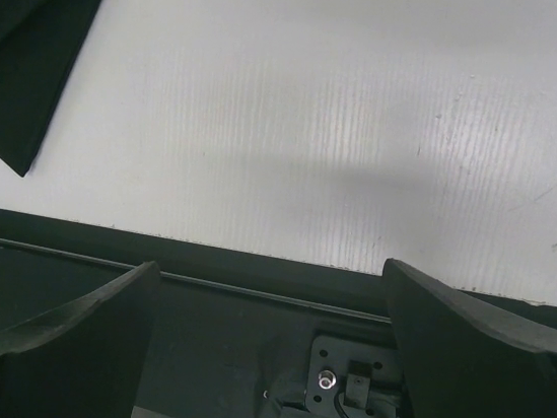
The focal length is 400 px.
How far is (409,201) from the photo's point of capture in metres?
0.265

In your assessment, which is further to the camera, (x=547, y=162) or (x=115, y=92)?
(x=115, y=92)

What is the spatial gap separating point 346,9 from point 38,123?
0.261 meters

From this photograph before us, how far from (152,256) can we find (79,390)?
0.249 m

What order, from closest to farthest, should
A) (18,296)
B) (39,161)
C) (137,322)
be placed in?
(137,322), (39,161), (18,296)

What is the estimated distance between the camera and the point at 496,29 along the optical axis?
0.235 meters

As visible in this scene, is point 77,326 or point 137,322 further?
point 137,322

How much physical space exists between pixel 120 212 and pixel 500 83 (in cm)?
29.1

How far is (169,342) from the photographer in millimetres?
335

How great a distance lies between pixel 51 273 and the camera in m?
0.358

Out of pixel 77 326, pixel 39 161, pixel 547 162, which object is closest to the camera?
pixel 77 326

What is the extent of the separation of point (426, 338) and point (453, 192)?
0.172 meters

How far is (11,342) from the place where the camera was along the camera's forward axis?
2.94 inches

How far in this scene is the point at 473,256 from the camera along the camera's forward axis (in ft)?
0.855

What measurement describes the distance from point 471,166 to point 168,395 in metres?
0.308

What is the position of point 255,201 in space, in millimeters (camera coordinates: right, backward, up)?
(-17, -295, 5)

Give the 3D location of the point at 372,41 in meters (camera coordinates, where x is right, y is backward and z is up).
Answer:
(0.060, -0.254, 0.106)

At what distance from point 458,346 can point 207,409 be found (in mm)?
304

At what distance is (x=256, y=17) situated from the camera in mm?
270

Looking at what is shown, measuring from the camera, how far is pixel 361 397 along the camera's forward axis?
0.296 meters

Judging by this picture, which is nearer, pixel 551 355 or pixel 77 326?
pixel 551 355

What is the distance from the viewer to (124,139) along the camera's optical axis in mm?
315

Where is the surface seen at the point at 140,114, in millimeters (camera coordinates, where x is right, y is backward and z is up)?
(-107, -307, 73)
